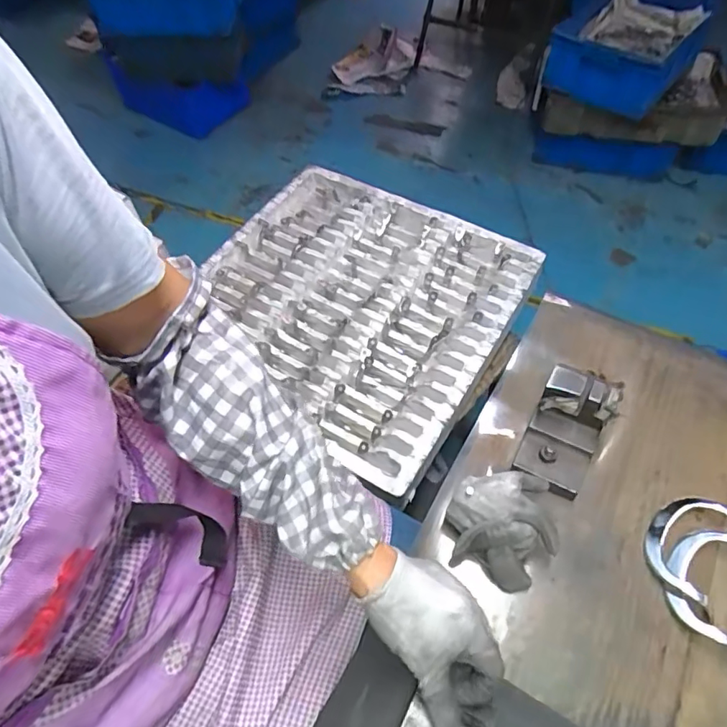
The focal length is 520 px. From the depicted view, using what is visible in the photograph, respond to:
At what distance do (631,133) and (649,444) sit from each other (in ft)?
5.158

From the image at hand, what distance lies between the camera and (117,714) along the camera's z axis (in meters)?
0.396

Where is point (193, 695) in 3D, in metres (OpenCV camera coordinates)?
(-0.147, 0.288, 0.450)

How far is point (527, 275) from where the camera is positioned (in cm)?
94.5

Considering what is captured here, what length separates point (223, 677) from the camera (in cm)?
45.8

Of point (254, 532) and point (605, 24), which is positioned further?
point (605, 24)

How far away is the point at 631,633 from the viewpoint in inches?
16.63

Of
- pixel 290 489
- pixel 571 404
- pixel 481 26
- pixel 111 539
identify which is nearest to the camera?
pixel 111 539

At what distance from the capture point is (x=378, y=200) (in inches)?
41.65

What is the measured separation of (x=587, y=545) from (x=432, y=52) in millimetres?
2553

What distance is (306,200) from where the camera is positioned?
110.5cm

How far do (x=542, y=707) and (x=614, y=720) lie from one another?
5.4 centimetres

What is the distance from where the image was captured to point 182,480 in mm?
481

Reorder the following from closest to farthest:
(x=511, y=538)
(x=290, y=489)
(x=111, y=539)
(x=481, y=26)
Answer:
(x=111, y=539) < (x=290, y=489) < (x=511, y=538) < (x=481, y=26)

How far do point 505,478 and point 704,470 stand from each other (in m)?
0.213

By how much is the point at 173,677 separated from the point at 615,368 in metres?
0.520

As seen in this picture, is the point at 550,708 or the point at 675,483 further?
the point at 675,483

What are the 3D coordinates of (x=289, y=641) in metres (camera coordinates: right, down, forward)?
(-0.069, 0.257, 0.481)

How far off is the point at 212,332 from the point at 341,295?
1.907ft

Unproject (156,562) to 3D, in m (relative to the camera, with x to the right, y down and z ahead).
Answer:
(-0.158, 0.152, 0.398)

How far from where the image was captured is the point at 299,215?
1.080 m

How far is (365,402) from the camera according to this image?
852 mm
